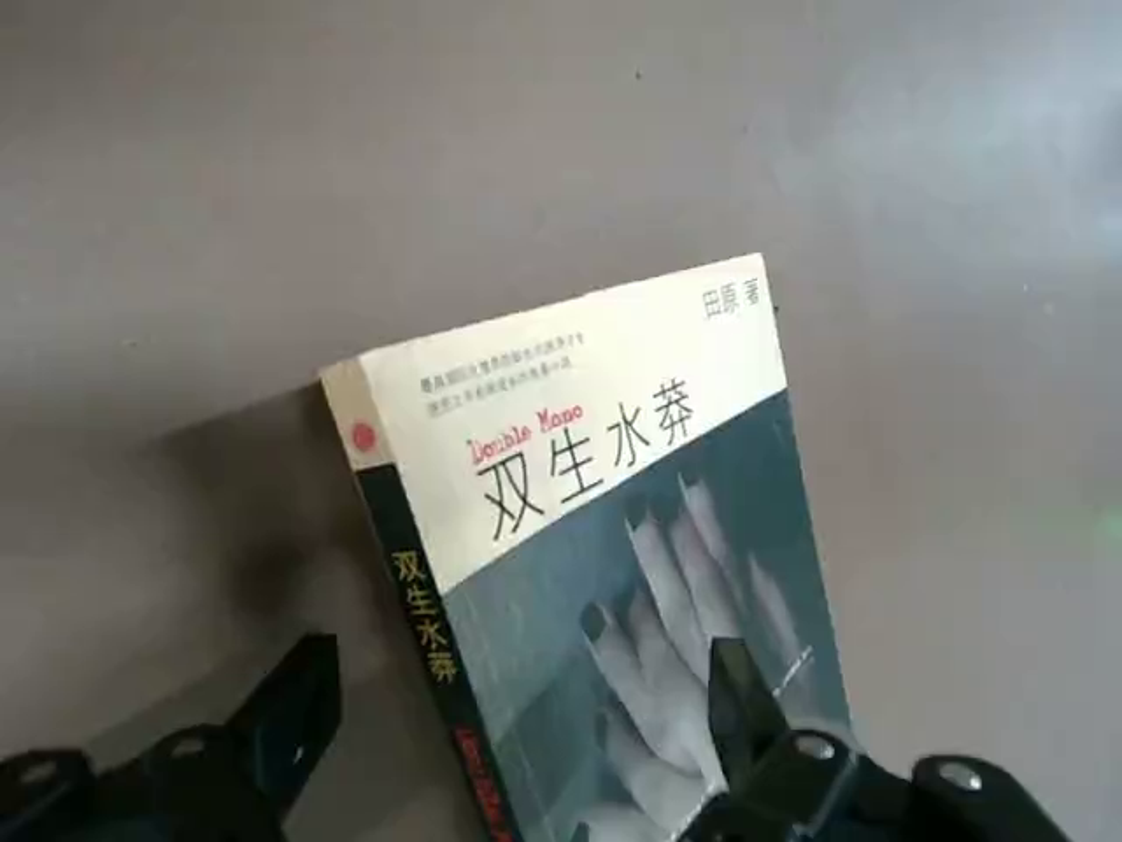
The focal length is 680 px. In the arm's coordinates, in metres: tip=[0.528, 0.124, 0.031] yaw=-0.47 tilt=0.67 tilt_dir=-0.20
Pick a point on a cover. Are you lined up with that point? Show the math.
Cover: pixel (596, 476)
Where the gripper would land if lowered straight down: (528, 651)
Error right in the picture ≈ 0.024 m
Error up in the picture ≈ 0.039 m
Picture right, in the arm's axes = (cos(yaw), sin(yaw)) = (cos(-0.47), sin(-0.47)) = (0.892, -0.453)
Picture up, in the arm's axes = (-sin(yaw), cos(yaw)) = (0.453, 0.892)
Move = error right · picture right + error up · picture up = 0.024 · (0.892, -0.453) + 0.039 · (0.453, 0.892) = (0.039, 0.024) m
New position = tip + move = (0.528, 0.124) + (0.039, 0.024) = (0.567, 0.148) m
Distance to move = √(0.039² + 0.024²) = 0.046 m
Lined up (within 0.02 m)? 0.046 ≥ 0.02, so no
